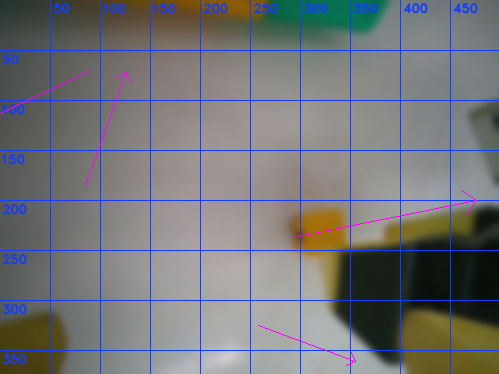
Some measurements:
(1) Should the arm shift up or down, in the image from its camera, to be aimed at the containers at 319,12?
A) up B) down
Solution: A
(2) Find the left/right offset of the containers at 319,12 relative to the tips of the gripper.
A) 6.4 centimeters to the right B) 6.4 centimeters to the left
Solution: A
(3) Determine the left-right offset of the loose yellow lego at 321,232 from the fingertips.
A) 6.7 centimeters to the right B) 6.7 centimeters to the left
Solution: A
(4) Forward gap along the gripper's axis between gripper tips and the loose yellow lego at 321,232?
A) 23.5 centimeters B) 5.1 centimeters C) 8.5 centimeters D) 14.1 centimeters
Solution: D
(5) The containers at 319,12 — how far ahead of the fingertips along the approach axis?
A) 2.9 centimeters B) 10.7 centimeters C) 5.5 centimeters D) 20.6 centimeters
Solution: D
